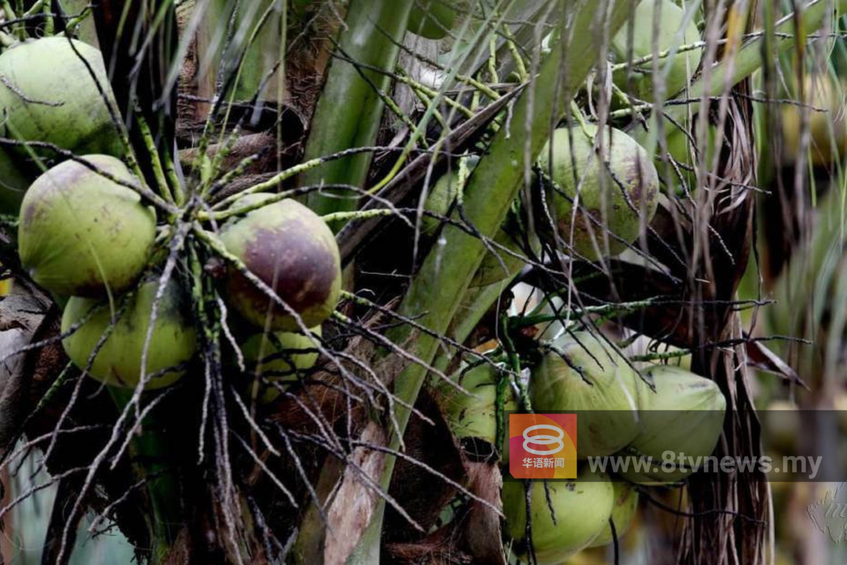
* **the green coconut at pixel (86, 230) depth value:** 2.2 metres.
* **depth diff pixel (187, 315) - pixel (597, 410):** -0.8 metres.
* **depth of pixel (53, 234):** 2.2 metres.
